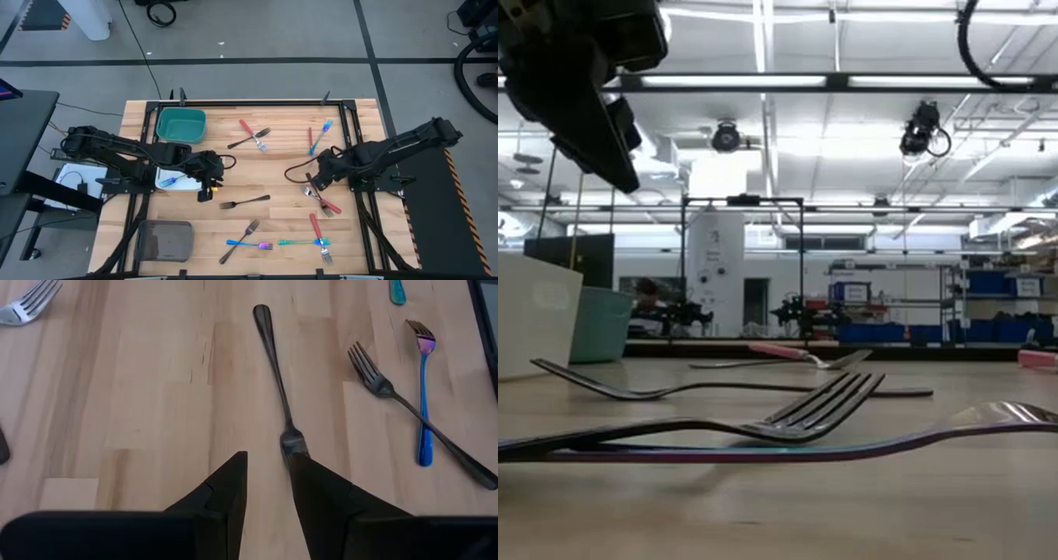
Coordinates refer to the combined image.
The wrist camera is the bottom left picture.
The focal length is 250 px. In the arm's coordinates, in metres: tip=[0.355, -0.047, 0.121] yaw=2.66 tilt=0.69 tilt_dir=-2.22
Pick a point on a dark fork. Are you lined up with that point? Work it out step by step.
Dark fork: at (277, 381)
Going straight down, the gripper lands at: (244, 488)
Gap right in the image ≈ 0.033 m
Gap up in the image ≈ 0.107 m
Image right, in the arm's axes = (cos(yaw), sin(yaw)) = (cos(2.66), sin(2.66)) = (-0.886, 0.463)
Image up, in the arm's axes = (-sin(yaw), cos(yaw)) = (-0.463, -0.886)
Move = gap right · image right + gap up · image up = 0.033 · (-0.886, 0.463) + 0.107 · (-0.463, -0.886) = (-0.079, -0.080) m
Target = tip + move = (0.355, -0.047) + (-0.079, -0.080) = (0.276, -0.127) m
Length of the move = √((-0.079)² + (-0.080)²) = 0.112 m
Lined up (within 0.02 m)? 0.112 ≥ 0.02, so no
